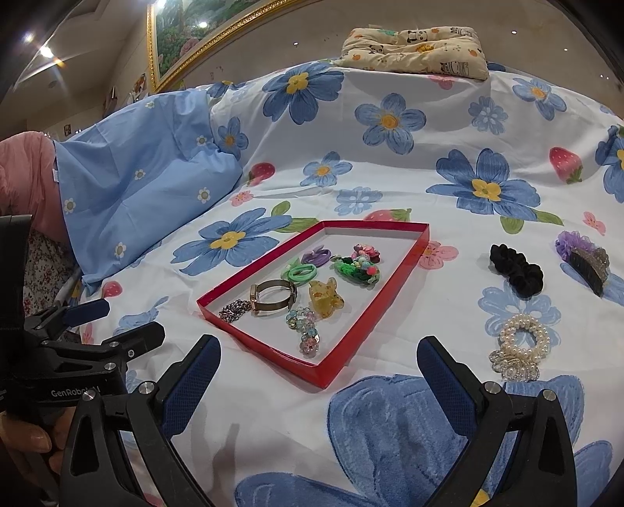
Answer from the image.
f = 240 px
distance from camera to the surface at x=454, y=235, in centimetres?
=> 33.5 centimetres
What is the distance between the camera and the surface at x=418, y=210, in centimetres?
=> 42.6 centimetres
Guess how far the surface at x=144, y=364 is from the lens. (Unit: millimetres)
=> 183 millimetres
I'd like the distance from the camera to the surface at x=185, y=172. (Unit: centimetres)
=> 68.1 centimetres
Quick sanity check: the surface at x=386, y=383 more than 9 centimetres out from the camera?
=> Yes
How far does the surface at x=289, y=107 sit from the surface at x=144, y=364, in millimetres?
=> 719 millimetres
